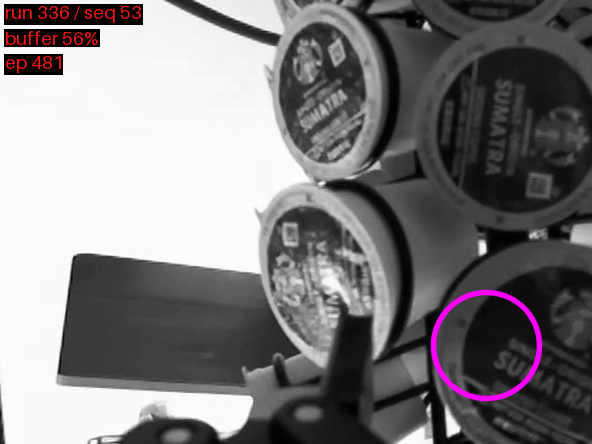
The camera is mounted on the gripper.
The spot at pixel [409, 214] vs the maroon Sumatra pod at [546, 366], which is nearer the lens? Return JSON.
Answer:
{"estimate": "maroon Sumatra pod at [546, 366]"}
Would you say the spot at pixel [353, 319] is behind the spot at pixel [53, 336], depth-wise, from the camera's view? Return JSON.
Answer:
{"estimate": false}
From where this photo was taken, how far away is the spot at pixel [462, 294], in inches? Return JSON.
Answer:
{"estimate_in": 6.2}
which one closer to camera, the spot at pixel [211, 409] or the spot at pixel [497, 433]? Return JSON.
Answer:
{"estimate": "spot at pixel [497, 433]"}
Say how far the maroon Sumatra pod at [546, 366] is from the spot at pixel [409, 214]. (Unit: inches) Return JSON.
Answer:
{"estimate_in": 2.1}
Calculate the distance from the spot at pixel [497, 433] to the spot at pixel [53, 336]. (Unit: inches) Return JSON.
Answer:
{"estimate_in": 40.3}
